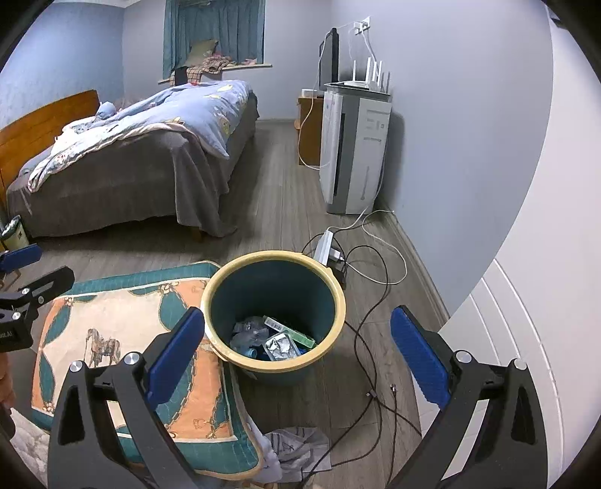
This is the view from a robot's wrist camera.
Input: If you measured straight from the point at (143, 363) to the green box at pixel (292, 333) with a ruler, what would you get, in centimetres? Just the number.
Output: 48.2
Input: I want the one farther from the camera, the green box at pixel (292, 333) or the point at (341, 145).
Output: point at (341, 145)
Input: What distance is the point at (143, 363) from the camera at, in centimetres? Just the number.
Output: 6.4
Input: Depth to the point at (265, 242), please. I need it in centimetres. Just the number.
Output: 94.9
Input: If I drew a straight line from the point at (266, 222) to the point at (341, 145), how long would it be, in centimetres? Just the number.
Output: 48.0
